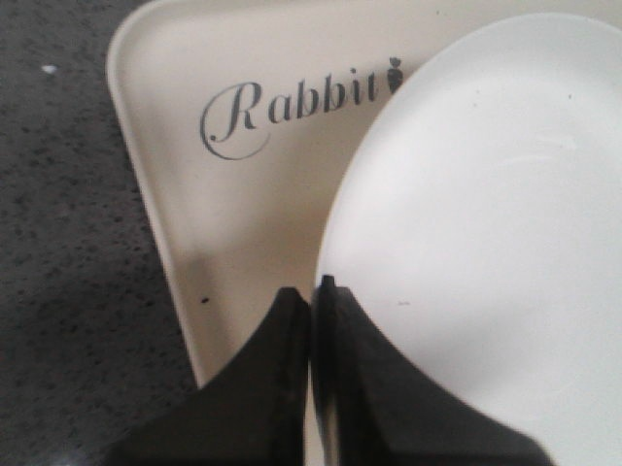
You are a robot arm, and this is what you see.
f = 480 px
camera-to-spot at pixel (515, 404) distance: 17.4 centimetres
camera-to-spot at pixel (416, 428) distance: 6.2 centimetres
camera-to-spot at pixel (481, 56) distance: 15.7 centimetres
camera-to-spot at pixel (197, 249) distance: 18.3 centimetres
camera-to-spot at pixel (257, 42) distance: 20.8 centimetres
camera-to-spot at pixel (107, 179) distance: 18.0 centimetres
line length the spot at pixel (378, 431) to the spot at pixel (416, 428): 0.5 centimetres
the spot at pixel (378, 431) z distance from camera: 6.2 centimetres
